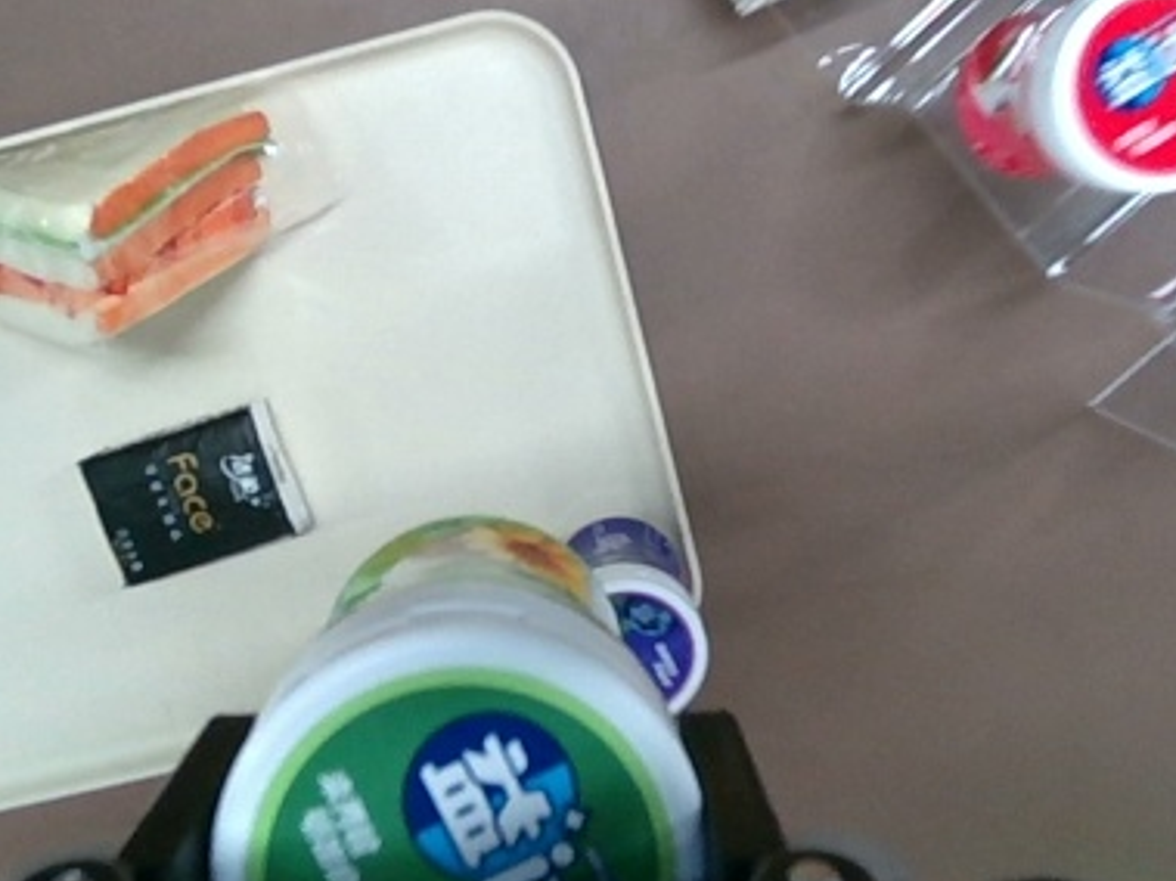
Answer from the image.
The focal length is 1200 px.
Assuming the camera doesn't move, which way should the black packet be pushed sideways so it sits in the horizontal centre of the image?
right
Compared with 14 cm, is the black packet narrower?
yep
For moving the sandwich to the black packet, state the direction in the image: up or down.
down
Identify the direction, left or right, in which the sandwich must move to be horizontally centred in the picture.
right
